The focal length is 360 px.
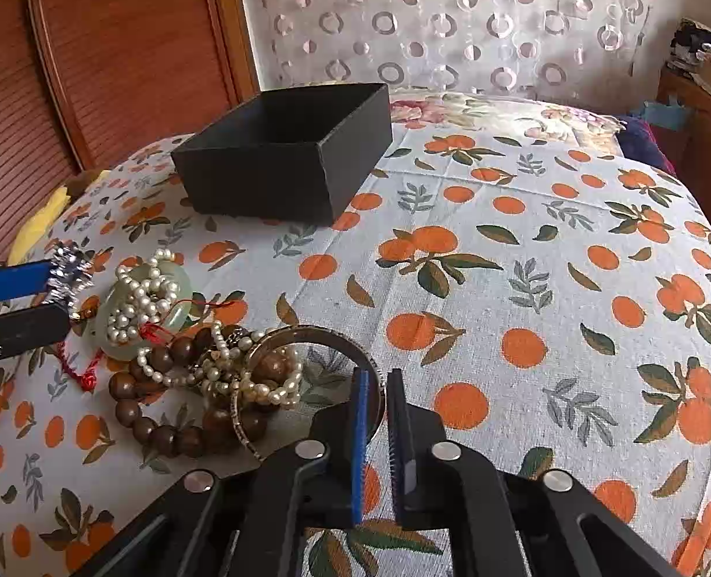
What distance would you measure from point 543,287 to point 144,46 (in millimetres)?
1227

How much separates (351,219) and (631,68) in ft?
6.983

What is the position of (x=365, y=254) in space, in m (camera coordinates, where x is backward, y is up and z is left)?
(-0.201, 0.019, -0.005)

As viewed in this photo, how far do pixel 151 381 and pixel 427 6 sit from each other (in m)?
2.109

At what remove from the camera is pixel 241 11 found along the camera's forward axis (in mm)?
1682

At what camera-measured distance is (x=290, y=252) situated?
0.696 ft

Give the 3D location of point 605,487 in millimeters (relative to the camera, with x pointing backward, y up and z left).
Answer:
(-95, -76, -93)

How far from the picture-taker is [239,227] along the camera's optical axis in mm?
239

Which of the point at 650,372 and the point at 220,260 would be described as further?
the point at 220,260

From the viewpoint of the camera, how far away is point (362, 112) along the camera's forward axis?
0.220 metres

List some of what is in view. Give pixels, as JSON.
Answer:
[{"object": "bangle", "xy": [315, 336]}]

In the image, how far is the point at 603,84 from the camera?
4.507ft

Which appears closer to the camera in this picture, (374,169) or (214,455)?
(214,455)

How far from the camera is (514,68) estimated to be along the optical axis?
157.0 centimetres

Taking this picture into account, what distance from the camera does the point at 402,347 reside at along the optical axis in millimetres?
155

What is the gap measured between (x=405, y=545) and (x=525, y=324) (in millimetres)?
110

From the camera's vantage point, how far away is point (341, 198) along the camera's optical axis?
0.221 m

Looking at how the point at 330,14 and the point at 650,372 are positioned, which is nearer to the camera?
the point at 650,372
